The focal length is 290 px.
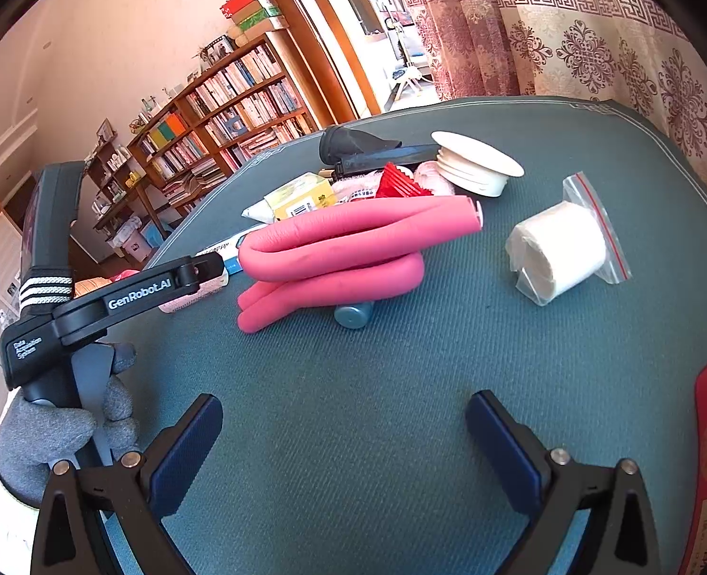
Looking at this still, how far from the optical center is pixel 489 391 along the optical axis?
97mm

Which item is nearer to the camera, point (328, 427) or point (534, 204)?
point (328, 427)

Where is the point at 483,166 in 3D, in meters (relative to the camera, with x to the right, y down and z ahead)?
(0.081, -0.076, 0.158)

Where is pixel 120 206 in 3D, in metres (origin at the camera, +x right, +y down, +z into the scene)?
(-2.234, -0.844, 2.069)

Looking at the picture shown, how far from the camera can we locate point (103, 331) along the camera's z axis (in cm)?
10.9

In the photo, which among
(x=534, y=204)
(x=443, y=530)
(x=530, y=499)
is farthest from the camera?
(x=534, y=204)

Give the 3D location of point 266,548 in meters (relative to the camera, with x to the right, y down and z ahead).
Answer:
(-0.038, 0.117, 0.087)

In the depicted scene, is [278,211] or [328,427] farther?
[278,211]

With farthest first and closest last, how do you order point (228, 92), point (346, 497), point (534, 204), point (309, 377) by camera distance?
1. point (228, 92)
2. point (534, 204)
3. point (309, 377)
4. point (346, 497)

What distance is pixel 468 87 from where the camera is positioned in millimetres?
568

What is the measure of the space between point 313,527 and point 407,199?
0.15 meters

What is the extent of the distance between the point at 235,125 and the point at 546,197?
6.319ft

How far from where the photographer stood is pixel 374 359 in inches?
5.45

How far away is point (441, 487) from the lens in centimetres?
8.8

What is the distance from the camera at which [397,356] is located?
0.14m

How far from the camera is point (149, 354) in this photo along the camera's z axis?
218 millimetres

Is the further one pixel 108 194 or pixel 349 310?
pixel 108 194

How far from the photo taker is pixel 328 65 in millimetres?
1291

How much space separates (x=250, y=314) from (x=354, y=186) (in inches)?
4.54

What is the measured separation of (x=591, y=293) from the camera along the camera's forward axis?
112 millimetres

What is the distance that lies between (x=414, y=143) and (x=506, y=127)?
0.12 m

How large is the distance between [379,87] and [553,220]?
3277 millimetres

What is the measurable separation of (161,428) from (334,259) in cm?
17.1
